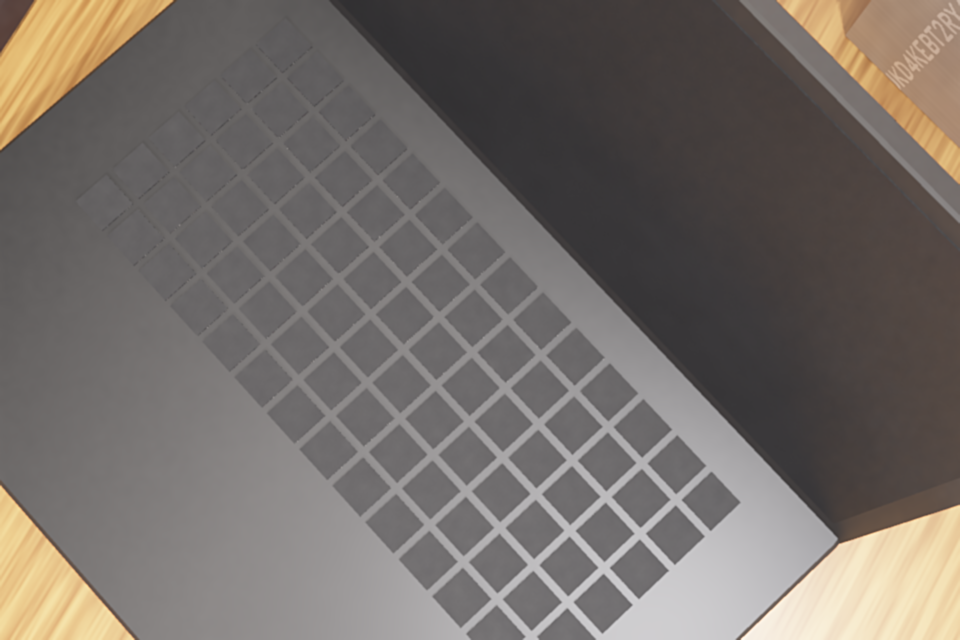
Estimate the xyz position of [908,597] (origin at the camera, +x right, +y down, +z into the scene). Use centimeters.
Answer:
(16.7, 10.8, 55.5)

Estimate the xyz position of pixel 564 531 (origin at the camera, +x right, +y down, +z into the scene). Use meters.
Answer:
(0.032, 0.081, 0.547)

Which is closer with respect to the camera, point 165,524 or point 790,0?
point 165,524

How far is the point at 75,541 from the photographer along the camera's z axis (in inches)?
21.54

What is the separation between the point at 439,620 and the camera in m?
0.54

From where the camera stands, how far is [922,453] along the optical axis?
0.45 m

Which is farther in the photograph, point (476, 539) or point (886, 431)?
point (476, 539)

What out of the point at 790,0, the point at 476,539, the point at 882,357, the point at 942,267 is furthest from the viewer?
the point at 790,0

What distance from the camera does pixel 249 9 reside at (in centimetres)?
57.6

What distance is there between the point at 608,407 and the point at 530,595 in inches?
3.06

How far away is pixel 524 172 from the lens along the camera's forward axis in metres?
0.54

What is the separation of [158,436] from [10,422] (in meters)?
0.06

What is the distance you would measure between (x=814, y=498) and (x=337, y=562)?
0.18m

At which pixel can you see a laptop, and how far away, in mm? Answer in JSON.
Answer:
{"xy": [471, 320], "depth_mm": 558}

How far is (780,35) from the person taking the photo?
365mm

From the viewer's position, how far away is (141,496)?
549 millimetres

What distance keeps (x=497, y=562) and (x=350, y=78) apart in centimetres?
20.0

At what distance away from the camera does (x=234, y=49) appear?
0.57 meters
